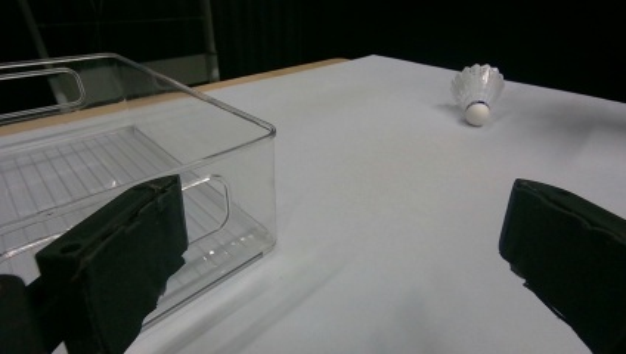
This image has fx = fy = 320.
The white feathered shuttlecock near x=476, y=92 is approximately 58 mm in width.
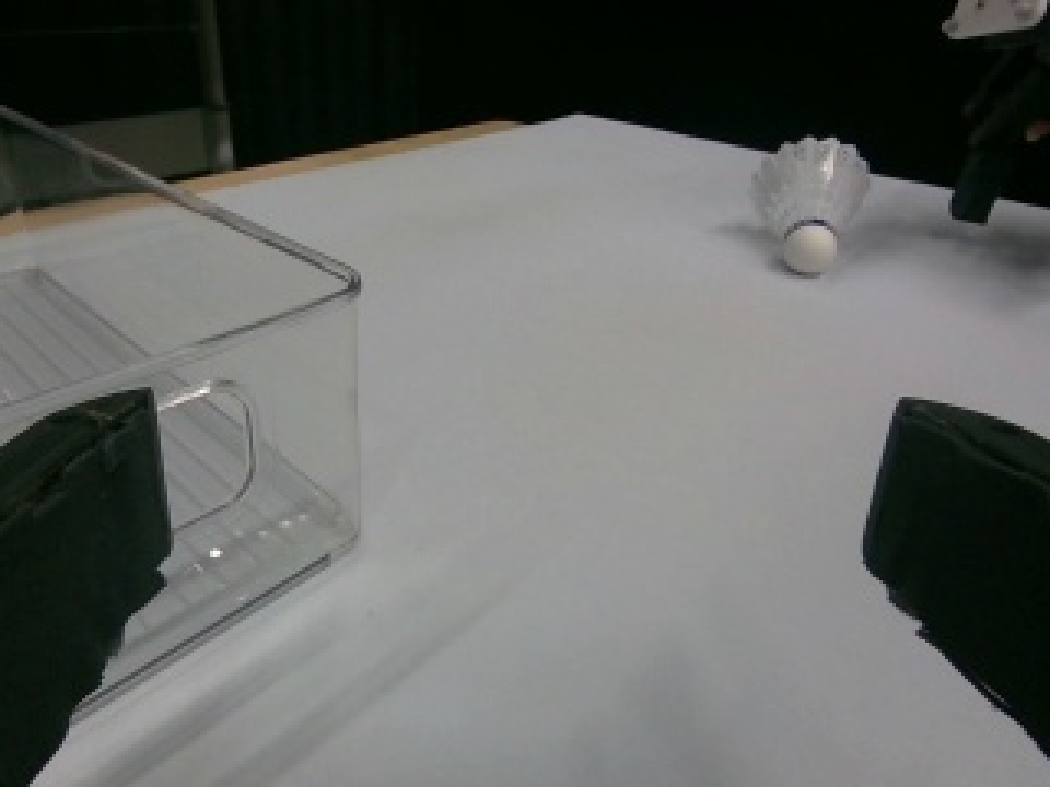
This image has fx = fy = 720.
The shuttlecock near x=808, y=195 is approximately 57 mm in width.
